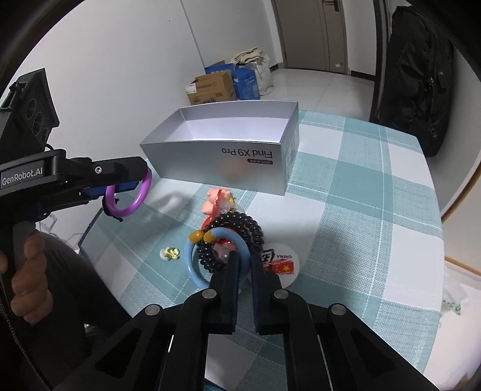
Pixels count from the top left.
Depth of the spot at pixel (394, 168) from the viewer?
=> 0.172 m
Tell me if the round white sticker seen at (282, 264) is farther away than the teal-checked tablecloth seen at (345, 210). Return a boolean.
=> false
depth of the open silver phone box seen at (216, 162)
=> 0.179 m
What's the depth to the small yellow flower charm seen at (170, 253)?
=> 0.165 m
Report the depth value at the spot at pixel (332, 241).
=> 0.144 m
